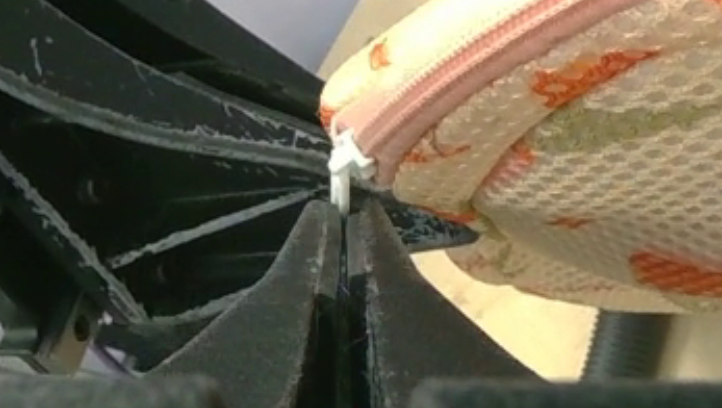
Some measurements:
From where this photo was taken, how far away is the surface at (x=585, y=92) in centimeters? Answer: Approximately 12.0 centimeters.
How far is the surface at (x=125, y=59) from the surface at (x=1, y=57) in centimeters? Answer: Approximately 2.4 centimeters.
The surface at (x=610, y=363) vs the surface at (x=1, y=57), which is nearer the lens? Answer: The surface at (x=1, y=57).
Along the viewing direction, how far away is the surface at (x=587, y=265) in centimeters? Answer: Approximately 16.5 centimeters.
How far into the scene is the surface at (x=519, y=209), counting from the camera in centimeters? Answer: Approximately 14.8 centimeters.
How far does the surface at (x=125, y=59) lie from the point of view of this shot in centimeters? Answer: Approximately 17.0 centimeters.
